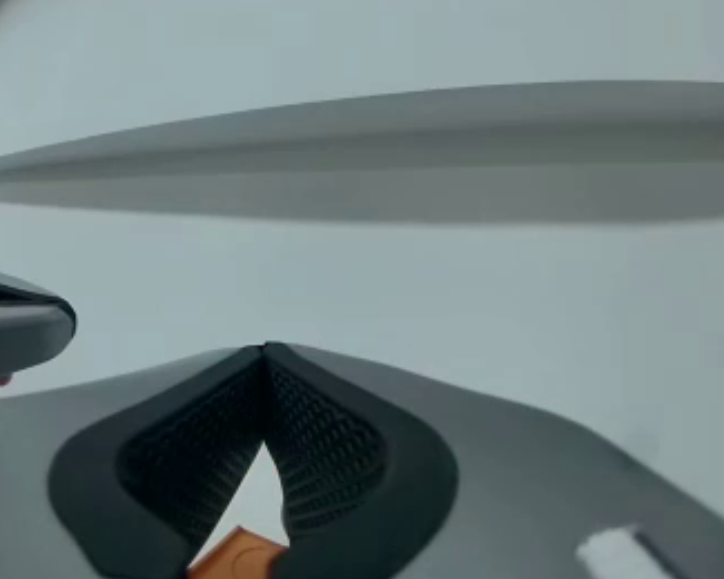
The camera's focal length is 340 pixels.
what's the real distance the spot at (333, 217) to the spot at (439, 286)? A string stretched from the spot at (333, 217) to the spot at (439, 286) would measure 198 millimetres.
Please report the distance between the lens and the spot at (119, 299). The depth at the spot at (119, 299) is 670 millimetres.
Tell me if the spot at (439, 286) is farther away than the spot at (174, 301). Nope
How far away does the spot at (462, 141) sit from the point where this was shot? The depth of the spot at (462, 141) is 493 millimetres.
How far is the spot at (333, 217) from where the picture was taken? The camera is separated from the spot at (333, 217) by 546 millimetres.
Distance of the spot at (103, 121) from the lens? The depth at the spot at (103, 121) is 480 millimetres.
